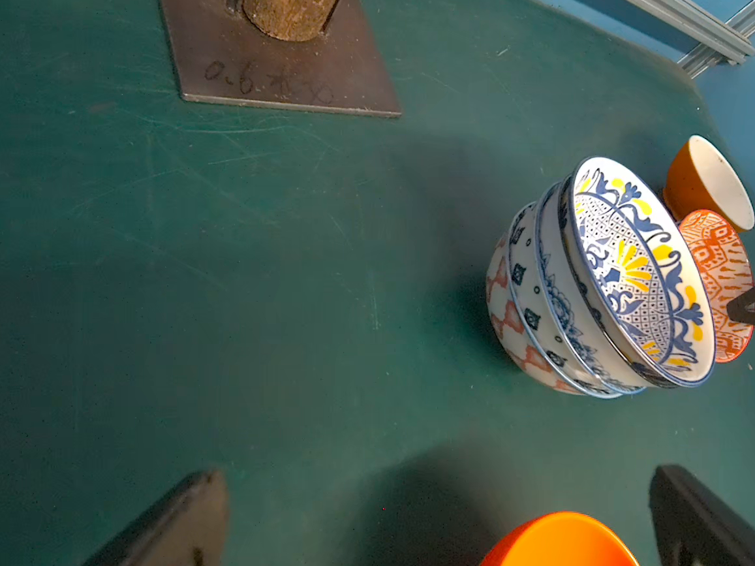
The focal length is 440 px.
In the end effector's own frame, reaching the glossy orange bowl at pixel x=563, y=550 takes a move of 5.4 centimeters to the right, 12.1 centimeters down and 4.9 centimeters forward.
The Euclidean distance from the gripper fingertips to the metal base plate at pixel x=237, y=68 is 23.1 centimeters.
